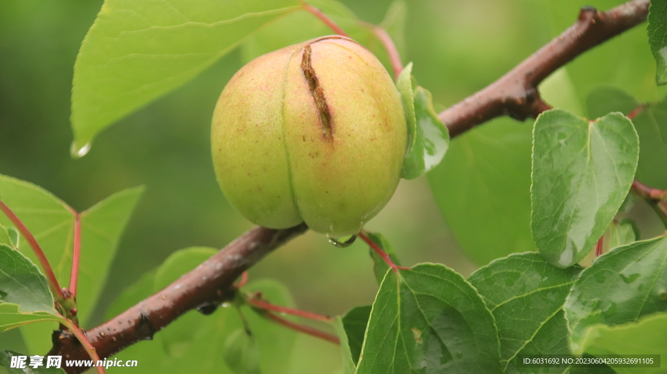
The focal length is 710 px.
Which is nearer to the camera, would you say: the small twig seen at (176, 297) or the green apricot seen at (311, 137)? the green apricot
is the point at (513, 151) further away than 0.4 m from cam nope
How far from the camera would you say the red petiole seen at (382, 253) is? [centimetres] 16.1 cm
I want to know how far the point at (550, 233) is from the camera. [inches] 5.8 in
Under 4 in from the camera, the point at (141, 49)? nope
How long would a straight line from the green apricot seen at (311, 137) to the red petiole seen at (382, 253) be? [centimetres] 3.7 cm
